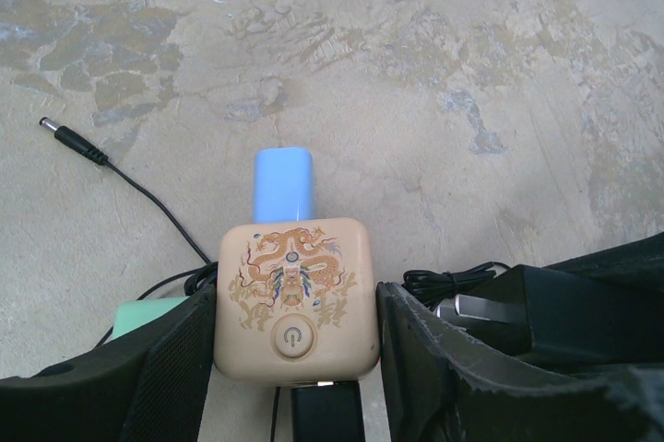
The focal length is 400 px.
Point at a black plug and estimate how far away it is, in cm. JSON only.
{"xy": [65, 133], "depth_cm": 19.7}
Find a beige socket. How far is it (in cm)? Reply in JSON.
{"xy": [295, 299], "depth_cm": 13.5}
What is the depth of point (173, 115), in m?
0.225
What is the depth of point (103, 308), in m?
0.186
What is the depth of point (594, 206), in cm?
30.2
